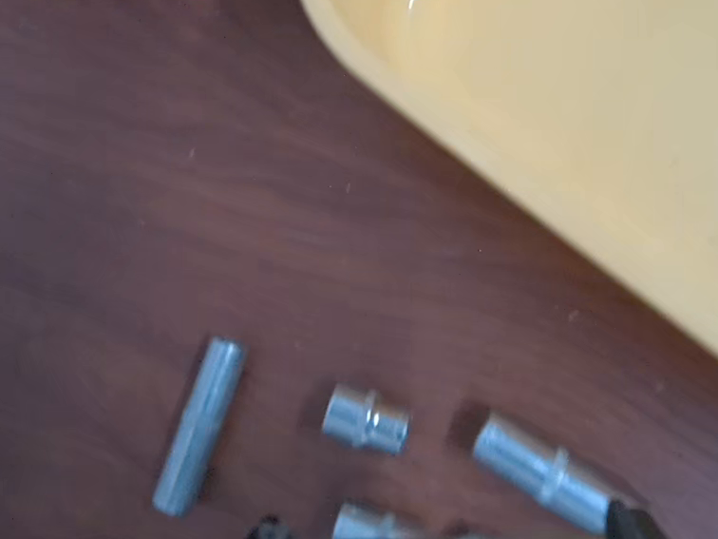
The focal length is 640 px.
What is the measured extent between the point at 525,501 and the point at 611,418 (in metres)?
0.032

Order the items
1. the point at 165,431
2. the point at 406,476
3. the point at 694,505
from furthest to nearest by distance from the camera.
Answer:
the point at 165,431 → the point at 406,476 → the point at 694,505

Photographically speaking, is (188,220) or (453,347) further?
(188,220)

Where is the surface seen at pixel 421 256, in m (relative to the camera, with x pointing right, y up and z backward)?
(0.021, 0.005, -0.200)

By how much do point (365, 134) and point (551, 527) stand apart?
12.2 centimetres

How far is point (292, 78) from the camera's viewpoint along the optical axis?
21.7 cm

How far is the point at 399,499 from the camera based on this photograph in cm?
19.8

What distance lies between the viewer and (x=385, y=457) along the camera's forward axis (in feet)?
0.655

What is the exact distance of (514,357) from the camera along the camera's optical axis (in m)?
0.190

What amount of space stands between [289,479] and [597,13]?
16.5cm

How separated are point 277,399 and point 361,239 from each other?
5.2cm

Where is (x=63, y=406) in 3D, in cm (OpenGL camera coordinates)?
(-9.2, -3.8, -23.2)

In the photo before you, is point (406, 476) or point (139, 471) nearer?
point (406, 476)

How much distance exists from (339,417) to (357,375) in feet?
0.050

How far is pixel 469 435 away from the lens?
0.632ft

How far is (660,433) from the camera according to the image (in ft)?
0.580

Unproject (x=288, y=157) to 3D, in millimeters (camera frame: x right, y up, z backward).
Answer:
(-22, 36, -216)

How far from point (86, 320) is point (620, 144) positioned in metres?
0.180

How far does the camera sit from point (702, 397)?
17.4 cm

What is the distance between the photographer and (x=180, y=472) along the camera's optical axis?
211 millimetres

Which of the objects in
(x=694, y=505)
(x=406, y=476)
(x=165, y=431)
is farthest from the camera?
(x=165, y=431)

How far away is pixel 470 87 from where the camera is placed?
197mm
